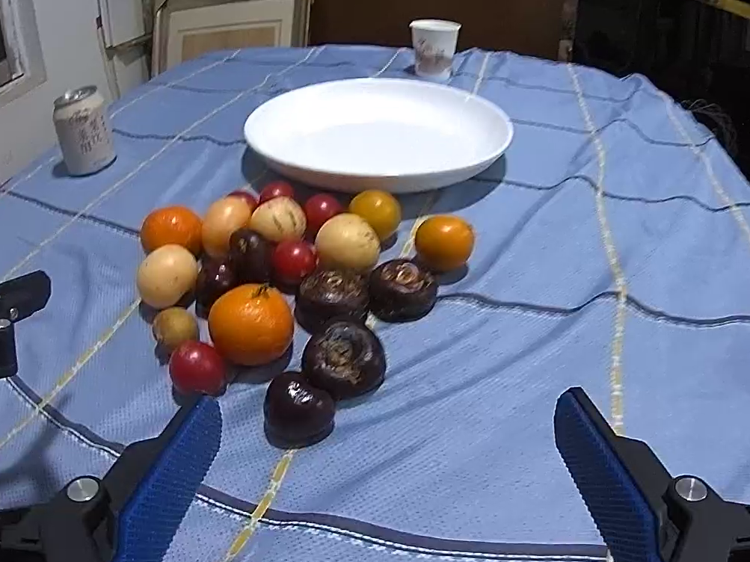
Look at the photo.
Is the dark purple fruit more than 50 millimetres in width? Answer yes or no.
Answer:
no
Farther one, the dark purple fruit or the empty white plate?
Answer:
the empty white plate
